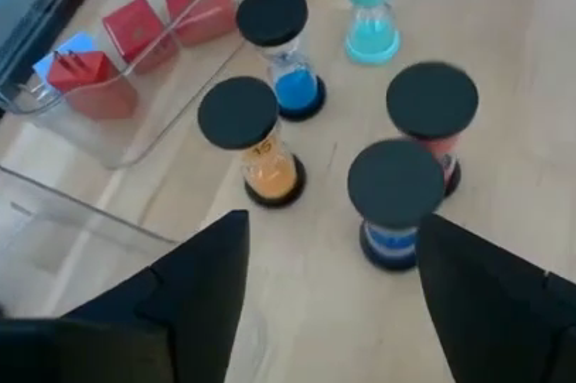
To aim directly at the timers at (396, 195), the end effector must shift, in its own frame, down.
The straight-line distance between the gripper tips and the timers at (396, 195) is 12 cm.
